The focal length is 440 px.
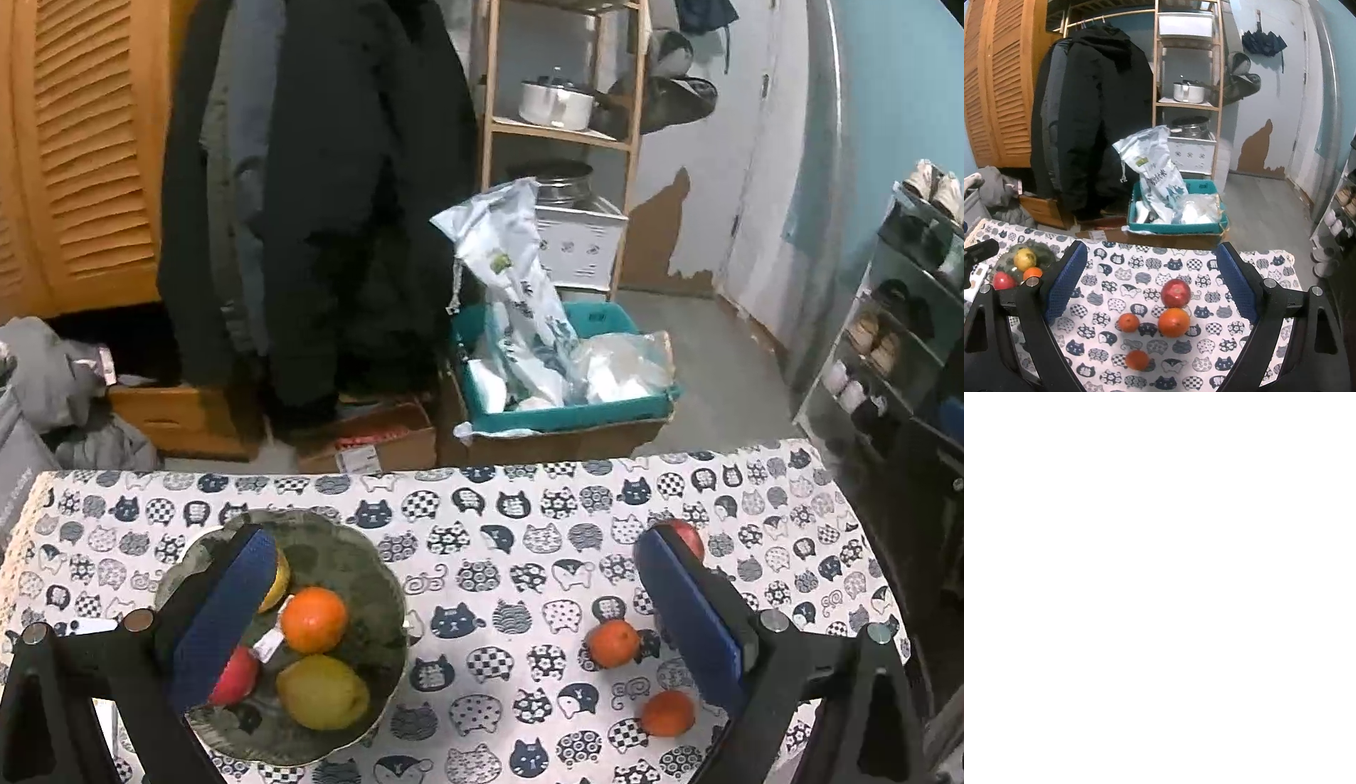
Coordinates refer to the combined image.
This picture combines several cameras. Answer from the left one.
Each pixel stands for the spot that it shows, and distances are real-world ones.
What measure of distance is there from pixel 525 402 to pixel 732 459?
0.327m

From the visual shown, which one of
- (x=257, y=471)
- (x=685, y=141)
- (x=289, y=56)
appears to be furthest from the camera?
(x=685, y=141)

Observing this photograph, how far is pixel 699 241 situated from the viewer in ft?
5.550

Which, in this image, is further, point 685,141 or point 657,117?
point 685,141

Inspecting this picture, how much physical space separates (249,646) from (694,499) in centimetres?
51.9

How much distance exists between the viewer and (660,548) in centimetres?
9.7

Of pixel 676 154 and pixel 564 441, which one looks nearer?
pixel 564 441

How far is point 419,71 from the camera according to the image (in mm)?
494

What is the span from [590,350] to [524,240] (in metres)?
0.204

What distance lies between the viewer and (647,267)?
1760 millimetres

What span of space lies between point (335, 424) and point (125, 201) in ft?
1.968

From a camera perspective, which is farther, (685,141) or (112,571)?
(685,141)

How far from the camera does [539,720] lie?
0.281m

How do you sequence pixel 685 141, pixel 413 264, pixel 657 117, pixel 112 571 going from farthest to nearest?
pixel 685 141 > pixel 657 117 > pixel 413 264 > pixel 112 571

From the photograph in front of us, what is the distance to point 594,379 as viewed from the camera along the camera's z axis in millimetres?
673

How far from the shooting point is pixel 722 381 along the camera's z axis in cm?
136.8

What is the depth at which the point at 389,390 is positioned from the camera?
3.037ft

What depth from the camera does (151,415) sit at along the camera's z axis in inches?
29.85

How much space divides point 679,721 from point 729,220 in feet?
6.470

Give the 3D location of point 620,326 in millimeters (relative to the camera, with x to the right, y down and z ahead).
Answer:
(274, -129, 824)

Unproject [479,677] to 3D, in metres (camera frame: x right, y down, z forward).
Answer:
(0.001, 0.233, 0.304)

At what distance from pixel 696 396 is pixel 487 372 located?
0.894m

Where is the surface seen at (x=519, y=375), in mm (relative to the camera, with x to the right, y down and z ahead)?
(57, -25, 675)
